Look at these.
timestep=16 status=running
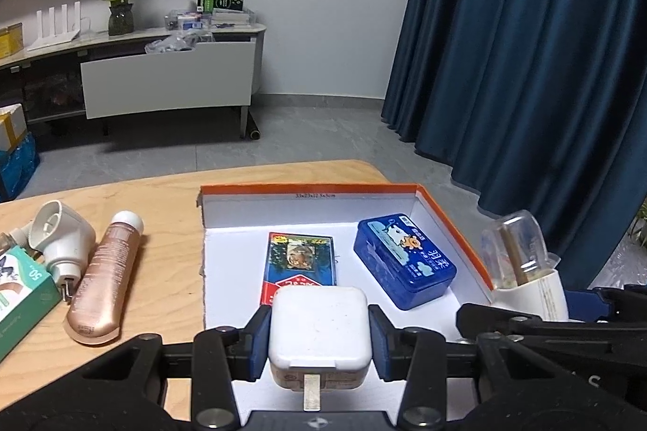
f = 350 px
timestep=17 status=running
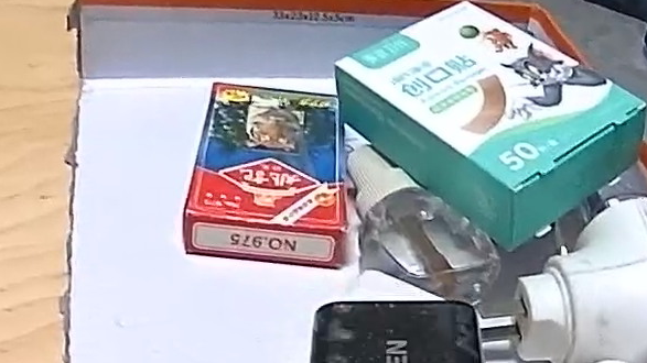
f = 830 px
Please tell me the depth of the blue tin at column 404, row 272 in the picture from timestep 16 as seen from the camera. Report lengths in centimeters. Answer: About 27.9 centimeters.
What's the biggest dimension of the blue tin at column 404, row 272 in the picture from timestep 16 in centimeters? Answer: About 9.3 centimeters.
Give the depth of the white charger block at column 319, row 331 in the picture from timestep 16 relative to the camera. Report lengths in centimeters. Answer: About 12.9 centimeters.
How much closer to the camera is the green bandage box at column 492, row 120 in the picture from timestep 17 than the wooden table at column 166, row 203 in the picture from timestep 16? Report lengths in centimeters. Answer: 7.1 centimeters.
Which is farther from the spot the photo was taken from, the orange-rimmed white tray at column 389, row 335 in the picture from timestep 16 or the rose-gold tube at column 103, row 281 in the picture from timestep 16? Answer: The rose-gold tube.
